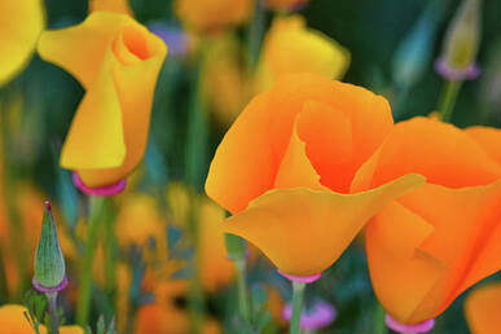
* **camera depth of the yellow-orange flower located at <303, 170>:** 28.2 cm
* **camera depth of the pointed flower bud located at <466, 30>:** 37.9 cm
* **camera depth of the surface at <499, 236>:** 29.8 cm
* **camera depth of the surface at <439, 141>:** 29.9 cm
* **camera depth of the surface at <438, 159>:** 30.1 cm
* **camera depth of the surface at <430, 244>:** 29.7 cm
